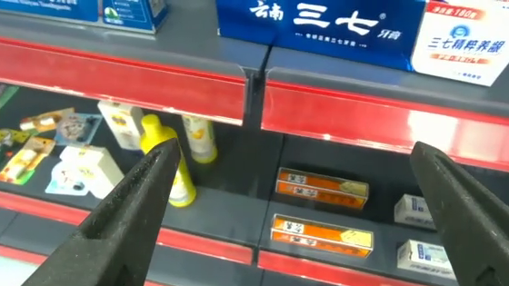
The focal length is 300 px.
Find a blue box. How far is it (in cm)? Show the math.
Position in the image: (364, 31)
Edges: (221, 34), (417, 34)
Apparent span = 417 − 221 = 196 px
True span ≈ 15.7 cm
Distance from the camera = focal length × true span ÷ apparent span = 300 × 15.7 ÷ 196 = 24.0 cm
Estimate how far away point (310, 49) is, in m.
0.25
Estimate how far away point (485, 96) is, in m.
0.22
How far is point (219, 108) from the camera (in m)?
0.25
